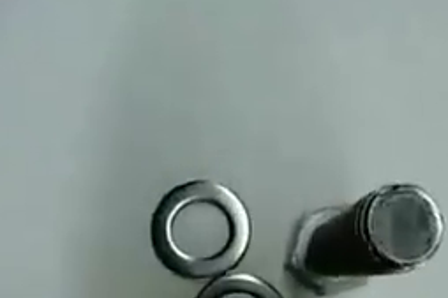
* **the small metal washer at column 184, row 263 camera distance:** 132 millimeters
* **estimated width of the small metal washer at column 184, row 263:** 36 millimeters
